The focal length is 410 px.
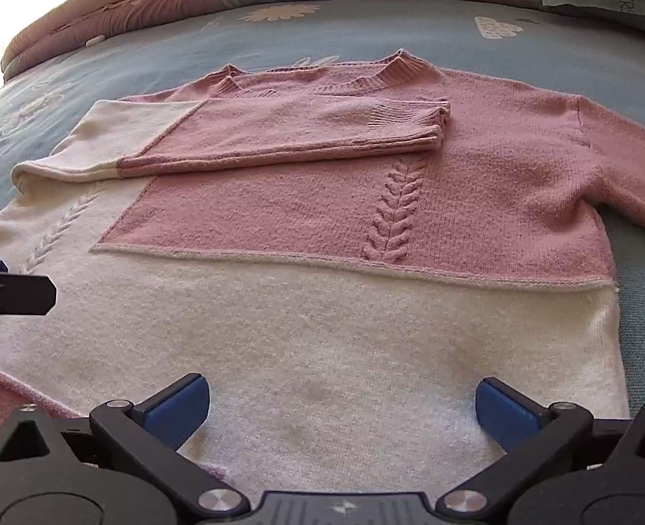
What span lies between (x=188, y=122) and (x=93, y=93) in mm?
299

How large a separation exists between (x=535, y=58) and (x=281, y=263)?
39.9cm

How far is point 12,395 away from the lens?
0.526ft

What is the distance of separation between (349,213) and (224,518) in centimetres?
17.8

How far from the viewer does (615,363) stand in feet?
0.43

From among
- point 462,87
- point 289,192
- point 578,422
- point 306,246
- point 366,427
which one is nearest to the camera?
point 578,422

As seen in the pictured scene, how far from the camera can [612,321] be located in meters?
0.14

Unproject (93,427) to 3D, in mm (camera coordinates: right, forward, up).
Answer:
(-50, 76, -35)

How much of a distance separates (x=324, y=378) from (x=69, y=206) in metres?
0.25

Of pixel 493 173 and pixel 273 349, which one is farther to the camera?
pixel 493 173

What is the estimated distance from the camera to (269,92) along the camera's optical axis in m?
0.36

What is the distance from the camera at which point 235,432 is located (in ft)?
0.46

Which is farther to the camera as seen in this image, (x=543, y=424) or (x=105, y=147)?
(x=105, y=147)

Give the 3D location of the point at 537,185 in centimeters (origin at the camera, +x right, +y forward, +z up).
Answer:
(11.8, 20.5, 4.4)

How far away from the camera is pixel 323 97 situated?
0.32m

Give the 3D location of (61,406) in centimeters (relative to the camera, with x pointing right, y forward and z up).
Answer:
(-12.0, 15.4, -6.3)

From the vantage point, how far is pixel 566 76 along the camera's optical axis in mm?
349

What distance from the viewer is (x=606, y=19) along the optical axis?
0.53 meters

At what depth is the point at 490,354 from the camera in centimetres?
14.9

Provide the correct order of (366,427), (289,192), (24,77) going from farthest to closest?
(24,77) → (289,192) → (366,427)

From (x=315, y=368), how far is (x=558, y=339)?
99 millimetres

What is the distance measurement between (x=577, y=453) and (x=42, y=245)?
314mm
